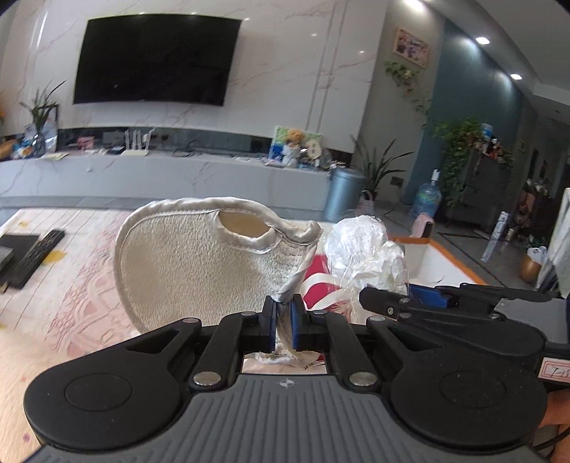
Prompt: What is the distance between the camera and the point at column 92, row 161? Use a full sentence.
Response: The z-distance from the camera to the point at column 92, row 161 is 146.7 centimetres.

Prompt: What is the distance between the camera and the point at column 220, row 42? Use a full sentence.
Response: The z-distance from the camera to the point at column 220, row 42 is 145.0 centimetres.

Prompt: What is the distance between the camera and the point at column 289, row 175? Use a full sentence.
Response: The z-distance from the camera to the point at column 289, row 175 is 193.4 centimetres.

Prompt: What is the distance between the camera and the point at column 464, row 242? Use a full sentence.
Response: The z-distance from the camera to the point at column 464, row 242 is 229.4 centimetres.

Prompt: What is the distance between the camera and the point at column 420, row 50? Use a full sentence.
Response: The z-distance from the camera to the point at column 420, row 50 is 186.8 centimetres.

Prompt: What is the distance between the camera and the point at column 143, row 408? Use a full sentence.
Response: The z-distance from the camera to the point at column 143, row 408 is 4.6 centimetres.

